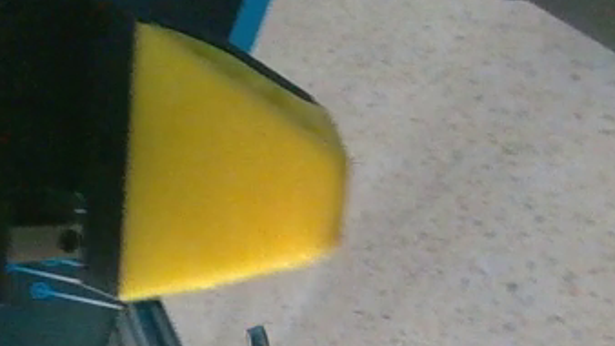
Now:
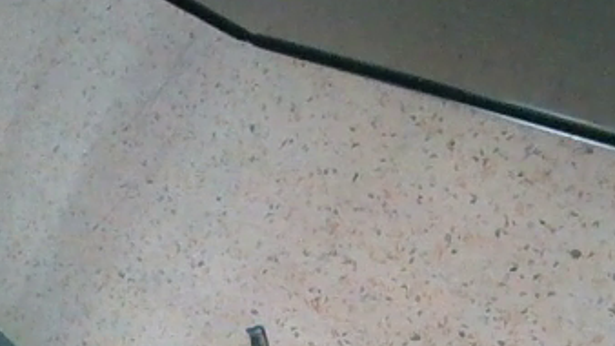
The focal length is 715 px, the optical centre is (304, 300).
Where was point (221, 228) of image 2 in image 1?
out of view
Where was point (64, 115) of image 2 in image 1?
hidden
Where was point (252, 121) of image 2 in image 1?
[511, 278]
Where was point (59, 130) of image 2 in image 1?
hidden
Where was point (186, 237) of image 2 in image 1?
out of view
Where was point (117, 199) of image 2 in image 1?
[348, 325]
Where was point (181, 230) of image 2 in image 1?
out of view
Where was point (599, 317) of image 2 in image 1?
out of view
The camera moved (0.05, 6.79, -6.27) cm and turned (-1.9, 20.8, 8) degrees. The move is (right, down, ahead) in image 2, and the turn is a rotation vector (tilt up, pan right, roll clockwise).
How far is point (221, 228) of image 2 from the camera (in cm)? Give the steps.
Match in image 1: out of view, so can't triangulate
Depth by eye ≈ 36.7 cm
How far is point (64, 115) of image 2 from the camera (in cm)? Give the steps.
Match in image 1: hidden, so can't triangulate
Depth by eye ≈ 47.5 cm
